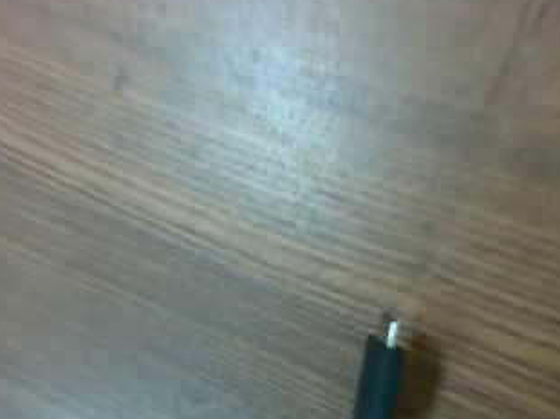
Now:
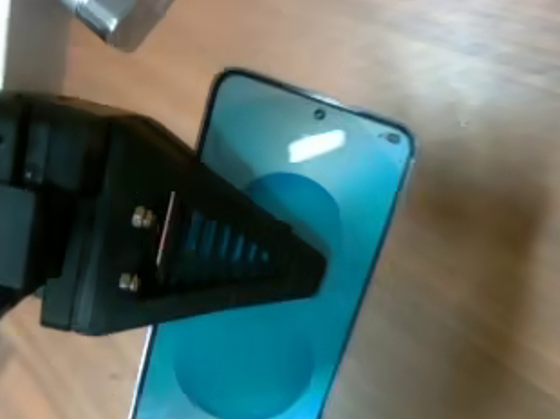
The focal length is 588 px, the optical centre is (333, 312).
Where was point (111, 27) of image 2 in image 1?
moved
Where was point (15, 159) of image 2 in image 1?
moved
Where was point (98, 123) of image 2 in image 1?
moved
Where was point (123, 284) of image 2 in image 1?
out of view
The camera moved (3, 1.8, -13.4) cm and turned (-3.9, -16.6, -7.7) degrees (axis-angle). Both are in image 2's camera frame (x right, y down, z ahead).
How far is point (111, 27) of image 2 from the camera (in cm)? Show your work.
Match in image 1: it moved, so can't triangulate
Depth: about 15.5 cm
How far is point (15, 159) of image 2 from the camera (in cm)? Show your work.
Match in image 1: it moved, so can't triangulate
Depth: about 14.0 cm
